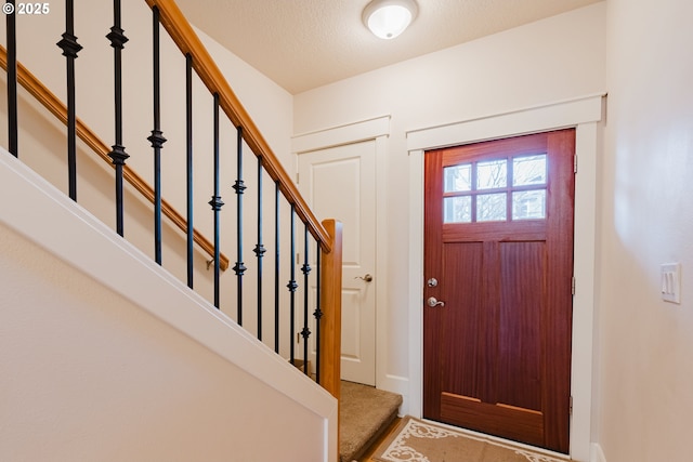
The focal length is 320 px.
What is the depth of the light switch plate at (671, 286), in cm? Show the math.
Edges: (670, 263), (671, 302)
Physical span ≈ 11.5 cm
Span in pixels = sqrt((671 - 670)^2 + (302 - 263)^2) = 39 px
Distance from the camera = focal length * physical span / span in pixels = 320 * 11.5 / 39 = 94.4 cm
